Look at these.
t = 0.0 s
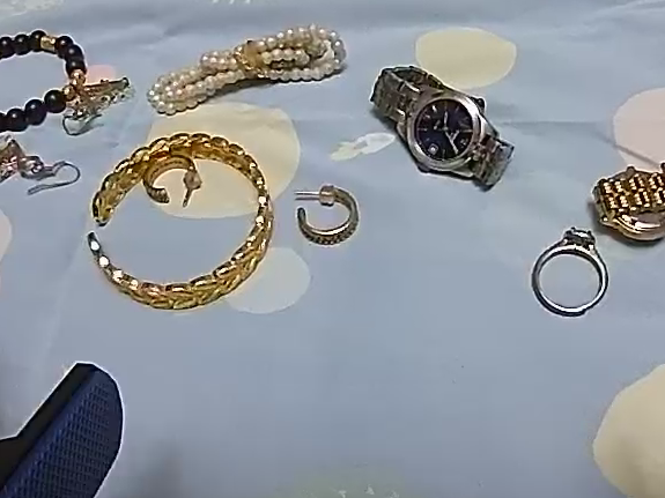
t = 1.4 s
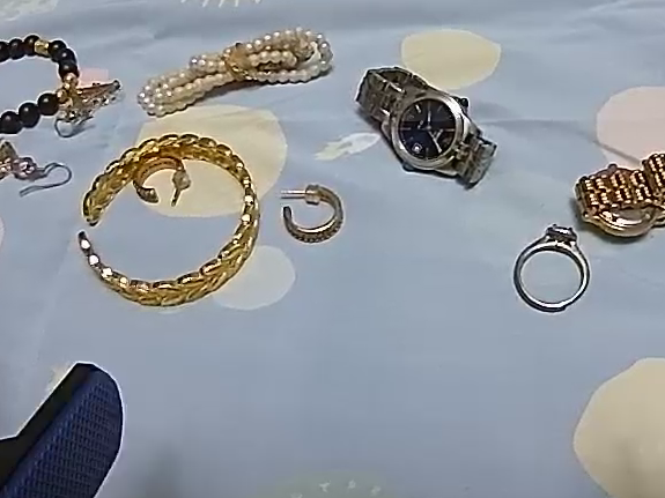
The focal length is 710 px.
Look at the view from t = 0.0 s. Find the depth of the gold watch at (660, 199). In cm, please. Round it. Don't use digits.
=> Nineteen centimetres.
